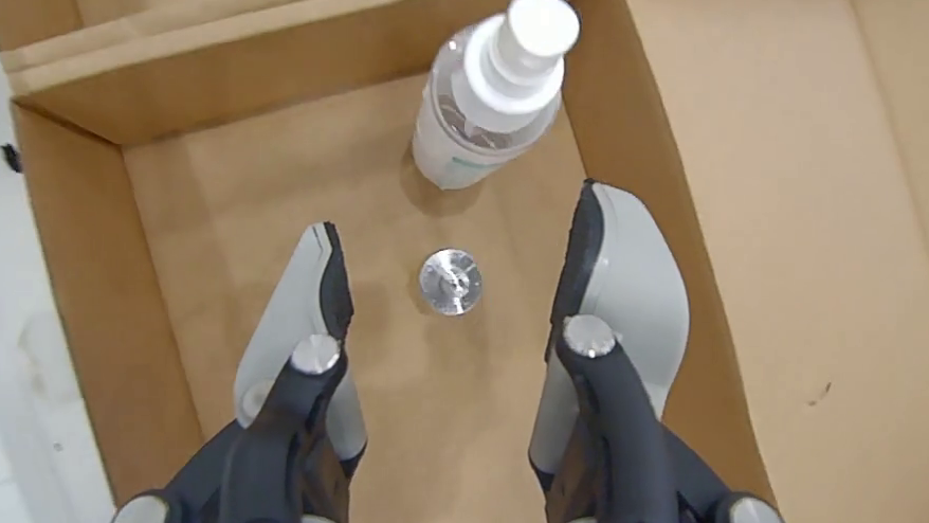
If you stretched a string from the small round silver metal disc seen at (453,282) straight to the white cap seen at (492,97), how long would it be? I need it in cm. roughly 11 cm
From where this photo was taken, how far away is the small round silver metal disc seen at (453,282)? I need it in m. The small round silver metal disc seen at (453,282) sits about 0.23 m away.
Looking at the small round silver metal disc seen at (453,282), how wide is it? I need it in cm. Best guess: 3 cm.
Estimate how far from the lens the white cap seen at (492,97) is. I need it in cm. Around 13 cm.
